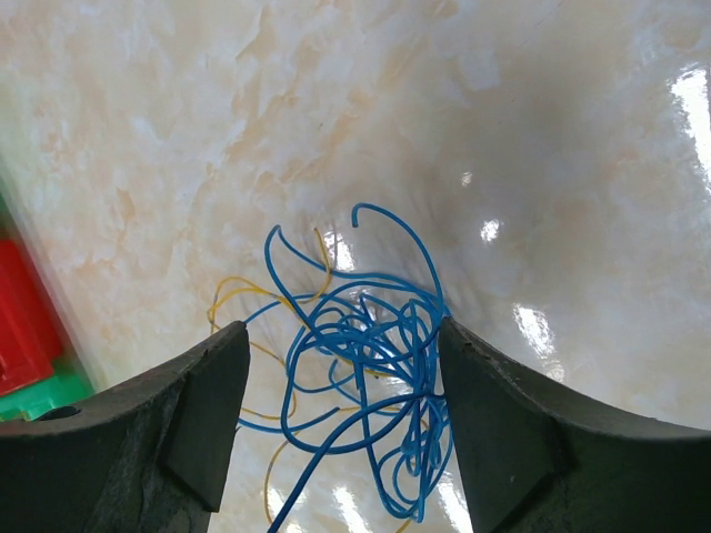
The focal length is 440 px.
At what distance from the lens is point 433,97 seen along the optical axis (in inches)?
6.57

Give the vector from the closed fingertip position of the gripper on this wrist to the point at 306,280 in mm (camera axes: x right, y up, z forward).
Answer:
(-21, 15, 72)

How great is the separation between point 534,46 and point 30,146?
1.063 feet

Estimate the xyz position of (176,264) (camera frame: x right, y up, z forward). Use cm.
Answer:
(-10.9, 0.3, 26.4)

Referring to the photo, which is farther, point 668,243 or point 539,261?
point 539,261

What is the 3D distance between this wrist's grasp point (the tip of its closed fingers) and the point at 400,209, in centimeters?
6.4

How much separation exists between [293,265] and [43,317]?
25.6 cm

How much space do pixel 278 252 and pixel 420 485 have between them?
13.8 cm

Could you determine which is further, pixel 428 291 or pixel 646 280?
pixel 428 291

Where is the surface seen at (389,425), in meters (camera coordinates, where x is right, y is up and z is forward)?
(0.017, -0.077, 0.214)

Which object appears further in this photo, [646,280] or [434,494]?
[434,494]

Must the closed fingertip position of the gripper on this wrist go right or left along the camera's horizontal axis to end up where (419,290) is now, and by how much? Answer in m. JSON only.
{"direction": "right", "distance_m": 0.032}

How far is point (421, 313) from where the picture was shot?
19.7cm

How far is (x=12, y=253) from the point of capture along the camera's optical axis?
33.7 centimetres

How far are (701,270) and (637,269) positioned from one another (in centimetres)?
1.8

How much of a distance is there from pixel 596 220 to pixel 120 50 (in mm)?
250

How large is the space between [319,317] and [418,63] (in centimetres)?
12.6

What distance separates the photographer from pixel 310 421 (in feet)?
0.82

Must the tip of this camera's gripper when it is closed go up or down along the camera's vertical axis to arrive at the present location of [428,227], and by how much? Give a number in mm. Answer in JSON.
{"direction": "up", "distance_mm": 38}

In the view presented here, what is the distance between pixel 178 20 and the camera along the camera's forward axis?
211mm

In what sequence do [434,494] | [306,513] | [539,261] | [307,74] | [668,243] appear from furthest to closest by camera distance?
[306,513] > [434,494] > [307,74] > [539,261] > [668,243]

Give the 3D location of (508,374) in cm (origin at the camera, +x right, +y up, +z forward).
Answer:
(3.4, -2.3, 9.7)

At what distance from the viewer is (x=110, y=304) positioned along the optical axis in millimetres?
310

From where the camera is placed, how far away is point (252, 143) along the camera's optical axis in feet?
0.70

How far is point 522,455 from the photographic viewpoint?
0.08 metres

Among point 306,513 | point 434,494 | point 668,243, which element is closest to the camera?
point 668,243

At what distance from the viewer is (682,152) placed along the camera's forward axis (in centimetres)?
13.7
